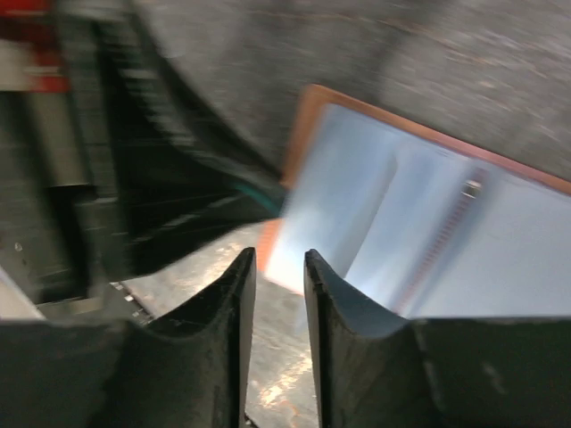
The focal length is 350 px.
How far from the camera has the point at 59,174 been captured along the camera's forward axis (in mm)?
84

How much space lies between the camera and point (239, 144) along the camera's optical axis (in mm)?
143

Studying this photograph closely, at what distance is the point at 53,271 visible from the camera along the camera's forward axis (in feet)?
0.330

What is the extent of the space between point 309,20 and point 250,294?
4.71 inches

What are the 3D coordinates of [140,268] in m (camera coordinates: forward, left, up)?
(0.127, 0.052, -0.020)

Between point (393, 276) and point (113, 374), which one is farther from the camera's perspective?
point (393, 276)

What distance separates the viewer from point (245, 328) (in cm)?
10.8

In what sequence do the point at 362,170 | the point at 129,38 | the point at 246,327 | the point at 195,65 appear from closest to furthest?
the point at 129,38
the point at 246,327
the point at 362,170
the point at 195,65

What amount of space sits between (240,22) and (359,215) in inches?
4.29

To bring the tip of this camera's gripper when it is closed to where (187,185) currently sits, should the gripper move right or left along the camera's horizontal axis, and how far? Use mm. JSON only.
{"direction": "left", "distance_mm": 32}

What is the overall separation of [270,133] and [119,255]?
0.315ft

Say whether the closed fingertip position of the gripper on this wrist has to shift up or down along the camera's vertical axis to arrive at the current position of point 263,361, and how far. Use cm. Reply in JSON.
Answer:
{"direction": "down", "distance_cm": 7.7}

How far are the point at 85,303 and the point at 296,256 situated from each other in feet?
0.344

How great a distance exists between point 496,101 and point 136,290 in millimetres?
255

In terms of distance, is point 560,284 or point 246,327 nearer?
point 246,327

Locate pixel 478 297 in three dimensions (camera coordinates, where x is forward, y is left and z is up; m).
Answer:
(0.154, -0.087, -0.037)

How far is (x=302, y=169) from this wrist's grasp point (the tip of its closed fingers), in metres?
0.048

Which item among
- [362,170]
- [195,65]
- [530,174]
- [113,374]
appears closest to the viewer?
[113,374]

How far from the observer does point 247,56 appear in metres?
0.171

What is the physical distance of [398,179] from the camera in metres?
0.154

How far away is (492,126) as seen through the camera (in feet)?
0.440

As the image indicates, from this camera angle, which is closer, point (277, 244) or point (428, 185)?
point (428, 185)

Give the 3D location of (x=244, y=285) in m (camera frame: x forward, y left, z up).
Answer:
(0.103, 0.012, -0.021)

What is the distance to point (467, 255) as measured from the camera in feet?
0.497

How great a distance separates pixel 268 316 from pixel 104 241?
12.7cm

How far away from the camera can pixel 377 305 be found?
0.286 ft

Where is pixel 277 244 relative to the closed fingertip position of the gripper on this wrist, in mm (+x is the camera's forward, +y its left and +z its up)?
(43, 1, 1)
